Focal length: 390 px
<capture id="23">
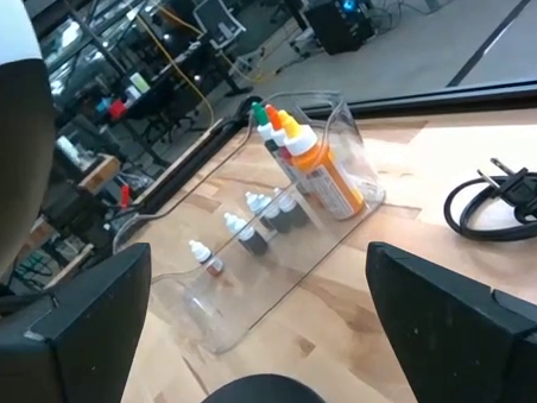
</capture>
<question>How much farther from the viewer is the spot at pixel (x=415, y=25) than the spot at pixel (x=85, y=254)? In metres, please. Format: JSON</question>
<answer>{"value_m": 2.37}</answer>
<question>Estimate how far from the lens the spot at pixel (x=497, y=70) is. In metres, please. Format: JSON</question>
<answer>{"value_m": 1.99}</answer>
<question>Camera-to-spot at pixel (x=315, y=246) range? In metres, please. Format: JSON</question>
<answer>{"value_m": 0.38}</answer>
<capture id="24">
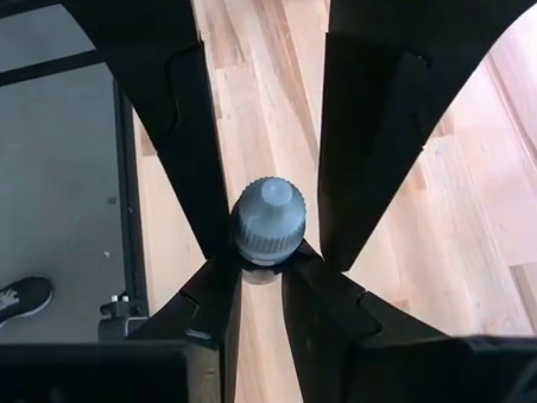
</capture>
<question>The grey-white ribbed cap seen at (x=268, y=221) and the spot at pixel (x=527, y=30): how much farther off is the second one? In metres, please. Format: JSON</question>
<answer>{"value_m": 0.33}</answer>
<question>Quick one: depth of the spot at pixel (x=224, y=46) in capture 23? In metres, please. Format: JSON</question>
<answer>{"value_m": 4.75}</answer>
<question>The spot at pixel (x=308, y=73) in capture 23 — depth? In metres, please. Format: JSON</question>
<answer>{"value_m": 3.87}</answer>
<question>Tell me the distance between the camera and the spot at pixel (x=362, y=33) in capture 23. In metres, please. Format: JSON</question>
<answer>{"value_m": 3.47}</answer>
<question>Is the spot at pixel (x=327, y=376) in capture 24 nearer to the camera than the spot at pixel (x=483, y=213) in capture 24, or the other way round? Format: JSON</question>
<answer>{"value": "spot at pixel (x=327, y=376) in capture 24"}</answer>
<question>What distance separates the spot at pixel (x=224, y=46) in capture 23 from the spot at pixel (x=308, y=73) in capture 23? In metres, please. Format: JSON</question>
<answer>{"value_m": 1.44}</answer>
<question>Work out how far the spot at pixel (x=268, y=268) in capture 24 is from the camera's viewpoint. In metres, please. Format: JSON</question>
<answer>{"value_m": 0.09}</answer>
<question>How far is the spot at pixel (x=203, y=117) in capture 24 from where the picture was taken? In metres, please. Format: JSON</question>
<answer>{"value_m": 0.07}</answer>
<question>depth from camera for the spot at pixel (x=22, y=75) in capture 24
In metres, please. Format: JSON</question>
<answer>{"value_m": 1.52}</answer>
